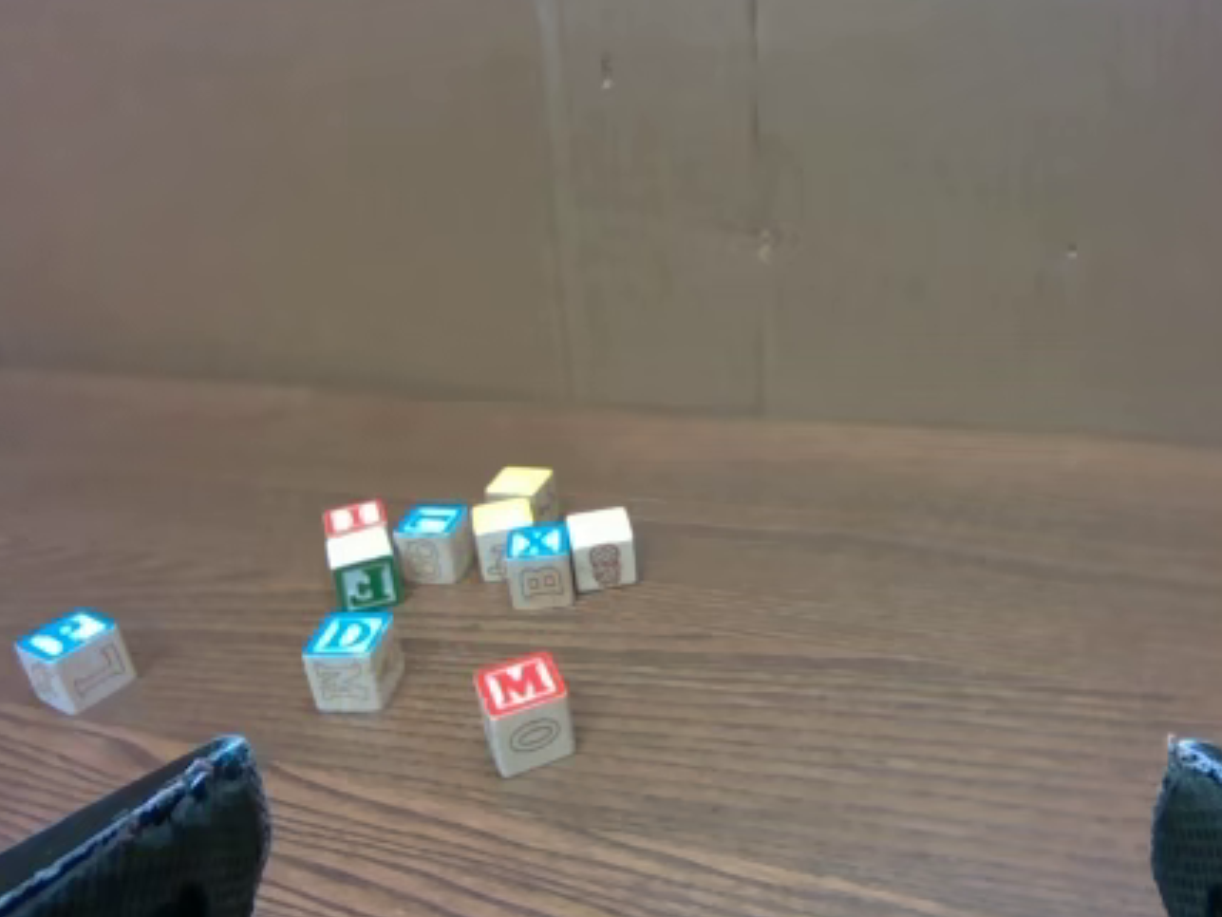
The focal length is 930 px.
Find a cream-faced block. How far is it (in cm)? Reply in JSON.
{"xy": [602, 548], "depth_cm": 45.5}
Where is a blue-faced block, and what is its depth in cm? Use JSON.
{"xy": [72, 659], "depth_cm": 39.4}
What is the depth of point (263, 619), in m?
0.461
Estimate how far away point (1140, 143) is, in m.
0.515
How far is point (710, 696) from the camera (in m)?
0.391
